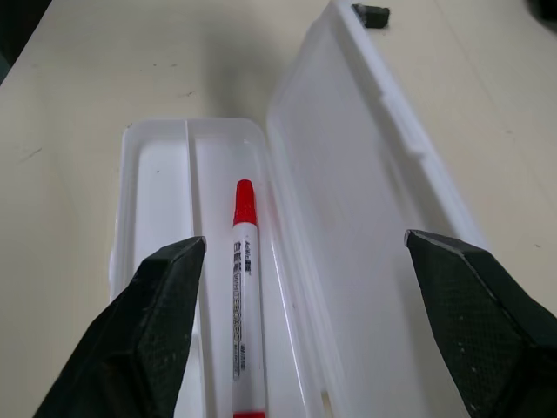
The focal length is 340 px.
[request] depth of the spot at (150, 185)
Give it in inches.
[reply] 7.6 inches
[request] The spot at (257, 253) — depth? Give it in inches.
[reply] 6.9 inches
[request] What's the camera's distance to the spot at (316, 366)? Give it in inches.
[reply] 6.1 inches
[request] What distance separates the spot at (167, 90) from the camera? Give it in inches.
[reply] 9.4 inches
